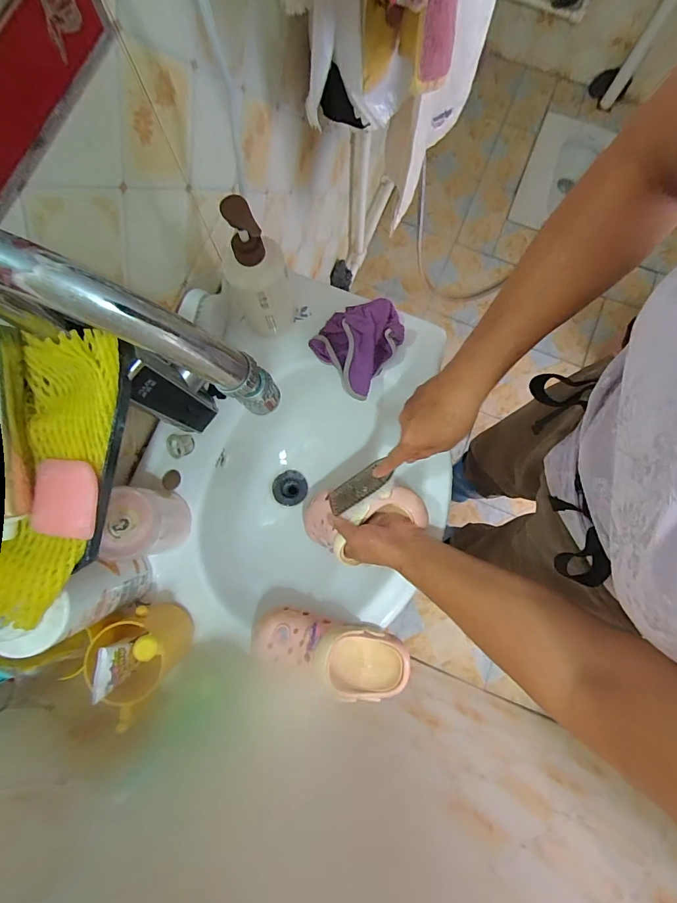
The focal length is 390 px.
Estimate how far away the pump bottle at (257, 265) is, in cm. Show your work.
Edge pixels: (238, 195), (268, 337)
Actual span: about 18.1 cm
Span in the image = sqrt((268 - 238)^2 + (337 - 195)^2) = 145 px
Depth = focal length * actual span / span in the image = 390 * 18.1 / 145 = 48.7 cm
